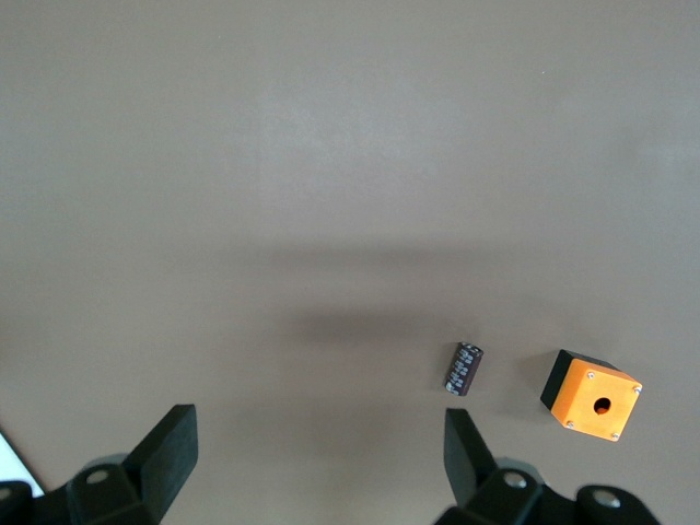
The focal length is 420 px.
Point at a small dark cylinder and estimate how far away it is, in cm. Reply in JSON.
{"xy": [464, 366], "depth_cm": 52.2}
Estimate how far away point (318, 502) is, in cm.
58.3
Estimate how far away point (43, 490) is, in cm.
57.4
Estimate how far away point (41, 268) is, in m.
0.521
